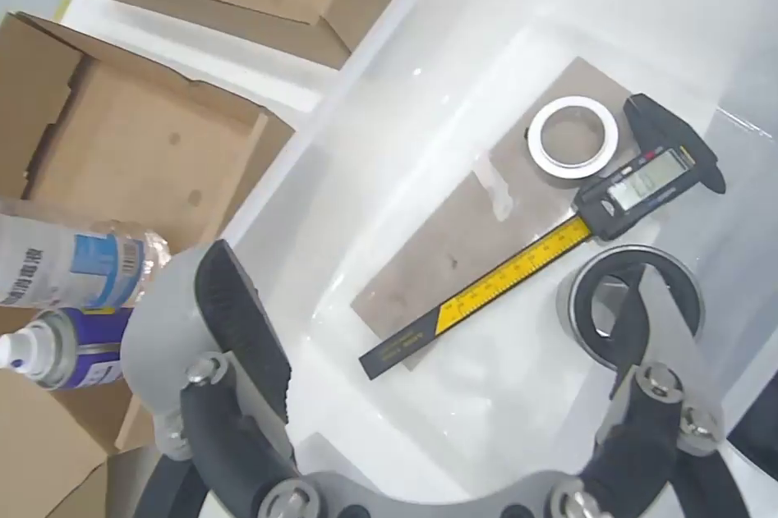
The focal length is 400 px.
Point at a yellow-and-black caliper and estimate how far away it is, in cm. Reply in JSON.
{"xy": [529, 249], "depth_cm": 22.8}
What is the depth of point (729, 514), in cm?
6.7
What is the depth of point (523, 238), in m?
0.24
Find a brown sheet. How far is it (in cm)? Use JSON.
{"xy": [444, 240], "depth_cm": 24.9}
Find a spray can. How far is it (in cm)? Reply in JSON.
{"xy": [52, 349], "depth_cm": 18.8}
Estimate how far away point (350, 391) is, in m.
0.25
